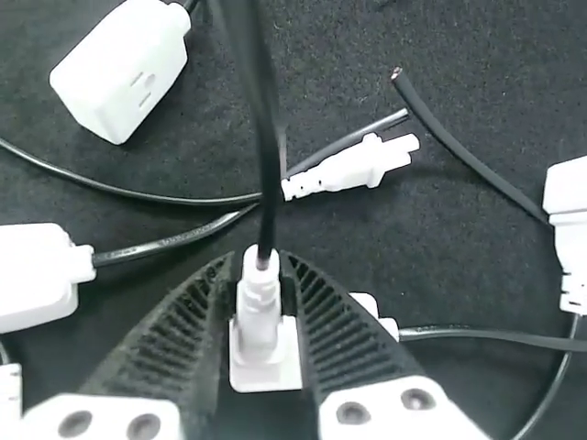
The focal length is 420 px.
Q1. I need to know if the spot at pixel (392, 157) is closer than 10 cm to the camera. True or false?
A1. False.

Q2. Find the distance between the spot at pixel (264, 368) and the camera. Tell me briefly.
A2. Roughly 12.7 cm.

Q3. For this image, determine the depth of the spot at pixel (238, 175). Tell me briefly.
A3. Looks like 16.1 cm.

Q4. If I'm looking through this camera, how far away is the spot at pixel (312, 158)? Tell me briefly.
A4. Roughly 16.2 cm from the viewpoint.

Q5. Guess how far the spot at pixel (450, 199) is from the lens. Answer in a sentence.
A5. It's about 16.9 cm away.

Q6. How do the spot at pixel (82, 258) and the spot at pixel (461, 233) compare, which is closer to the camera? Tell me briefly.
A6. The spot at pixel (82, 258).

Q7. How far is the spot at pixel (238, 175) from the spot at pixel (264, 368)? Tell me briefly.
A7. Looks like 7.1 cm.

